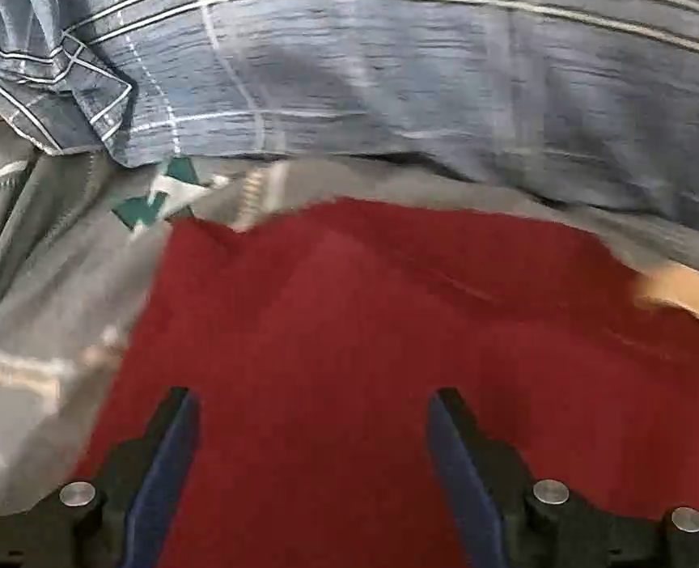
Prompt: How far apart are pixel (162, 265) and pixel (628, 25) in real space, point to point?
(A) 20.7 cm (B) 91.6 cm (C) 9.8 cm (D) 43.5 cm
Response: (A)

Prompt: distance pixel (393, 1) and pixel (620, 131)
(A) 11.1 cm (B) 19.0 cm
Response: (A)

Prompt: Guess how far pixel (175, 348) is from the lens.
(A) 48.8 cm (B) 28.2 cm (C) 16.3 cm (D) 9.4 cm
Response: (C)

Prompt: Could you tell me how far apart pixel (175, 348) and pixel (12, 485) really are?
(A) 18.5 cm (B) 6.3 cm (C) 10.7 cm (D) 31.7 cm
Response: (C)

Prompt: Is pixel (162, 265) more remote from the camera than pixel (31, 27)?
(A) Yes (B) No
Response: (B)

Prompt: how far away is pixel (12, 485) from the camera in this shot
(A) 24.5 cm (B) 16.7 cm
Response: (B)

